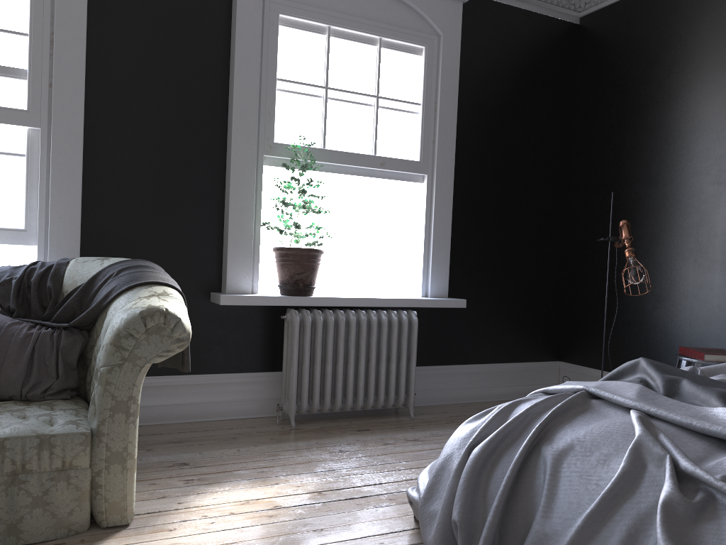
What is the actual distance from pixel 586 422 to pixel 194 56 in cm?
351

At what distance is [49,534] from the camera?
2524mm

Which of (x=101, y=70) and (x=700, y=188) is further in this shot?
(x=700, y=188)

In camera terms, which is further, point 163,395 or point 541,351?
point 541,351

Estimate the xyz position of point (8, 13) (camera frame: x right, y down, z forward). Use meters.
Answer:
(-2.12, -1.62, 3.76)

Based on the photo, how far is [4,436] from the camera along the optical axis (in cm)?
249

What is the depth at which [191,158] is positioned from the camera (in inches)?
171

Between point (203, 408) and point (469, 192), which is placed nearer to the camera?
point (203, 408)

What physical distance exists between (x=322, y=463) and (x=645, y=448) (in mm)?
2110

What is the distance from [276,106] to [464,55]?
1.79m

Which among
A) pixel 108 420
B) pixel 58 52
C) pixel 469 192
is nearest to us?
pixel 108 420

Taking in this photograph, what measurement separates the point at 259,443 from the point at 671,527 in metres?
2.76

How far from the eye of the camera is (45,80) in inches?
151

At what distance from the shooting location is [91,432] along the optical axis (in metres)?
2.65

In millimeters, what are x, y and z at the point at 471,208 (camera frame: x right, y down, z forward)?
(929, -659, 5401)

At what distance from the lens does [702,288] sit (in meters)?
4.65

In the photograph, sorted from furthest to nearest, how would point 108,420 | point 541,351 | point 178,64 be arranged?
point 541,351
point 178,64
point 108,420

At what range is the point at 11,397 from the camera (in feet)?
9.63

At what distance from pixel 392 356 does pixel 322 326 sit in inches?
22.8

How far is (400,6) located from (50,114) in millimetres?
2691

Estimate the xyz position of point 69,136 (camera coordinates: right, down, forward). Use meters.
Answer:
(-1.82, -0.92, 3.89)

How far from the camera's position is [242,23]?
4320mm

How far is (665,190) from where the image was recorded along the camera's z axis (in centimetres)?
496
